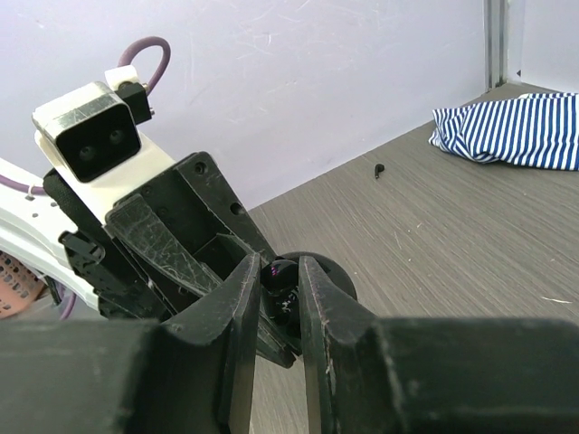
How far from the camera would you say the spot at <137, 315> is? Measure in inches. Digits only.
15.5
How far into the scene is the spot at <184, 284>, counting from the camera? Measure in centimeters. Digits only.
18.5
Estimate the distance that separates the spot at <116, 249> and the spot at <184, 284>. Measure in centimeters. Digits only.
16.1
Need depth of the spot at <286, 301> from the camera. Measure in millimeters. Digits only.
162
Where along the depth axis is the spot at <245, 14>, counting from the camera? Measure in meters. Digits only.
0.572
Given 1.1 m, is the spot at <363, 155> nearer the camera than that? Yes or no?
Yes.
